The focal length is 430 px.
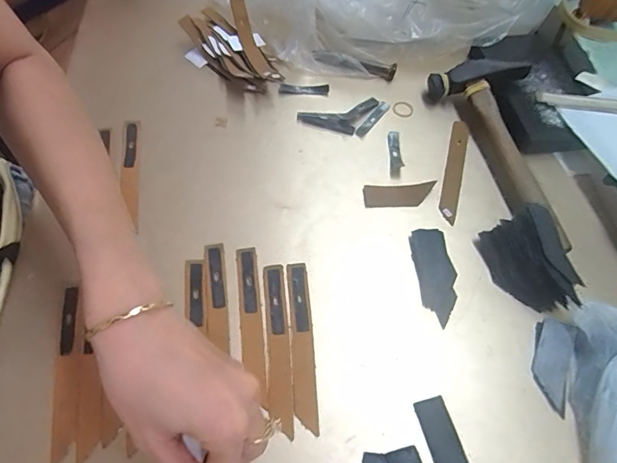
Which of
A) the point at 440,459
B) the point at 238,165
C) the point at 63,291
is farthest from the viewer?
the point at 238,165

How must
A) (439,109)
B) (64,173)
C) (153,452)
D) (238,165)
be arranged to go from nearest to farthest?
(153,452) → (64,173) → (238,165) → (439,109)

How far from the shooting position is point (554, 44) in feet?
1.595

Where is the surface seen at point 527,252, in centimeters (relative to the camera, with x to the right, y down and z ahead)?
(17.3, 1.6, 35.1)

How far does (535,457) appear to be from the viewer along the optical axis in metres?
0.303

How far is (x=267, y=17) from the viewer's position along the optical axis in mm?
485

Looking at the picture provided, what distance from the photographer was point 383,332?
332 mm

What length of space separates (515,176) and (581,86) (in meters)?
0.134

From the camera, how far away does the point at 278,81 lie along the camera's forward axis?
1.501 ft

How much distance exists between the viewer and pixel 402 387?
315mm

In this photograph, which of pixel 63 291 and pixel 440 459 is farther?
pixel 63 291

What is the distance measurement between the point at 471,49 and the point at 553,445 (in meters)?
0.381

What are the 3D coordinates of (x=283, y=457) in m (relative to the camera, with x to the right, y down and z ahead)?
(-0.017, 0.151, 0.286)

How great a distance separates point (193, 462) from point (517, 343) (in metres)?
0.250

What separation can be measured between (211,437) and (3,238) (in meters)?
0.266

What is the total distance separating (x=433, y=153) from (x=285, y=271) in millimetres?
191

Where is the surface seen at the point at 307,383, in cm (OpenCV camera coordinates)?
(-0.2, 11.1, 31.1)

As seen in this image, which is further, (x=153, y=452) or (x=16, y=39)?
(x=16, y=39)

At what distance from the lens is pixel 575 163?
0.424 m

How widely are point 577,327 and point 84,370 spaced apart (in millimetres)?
369

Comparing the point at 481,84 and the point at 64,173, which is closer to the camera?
the point at 64,173

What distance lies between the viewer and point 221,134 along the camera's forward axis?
1.378ft

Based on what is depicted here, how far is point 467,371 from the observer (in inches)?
12.72
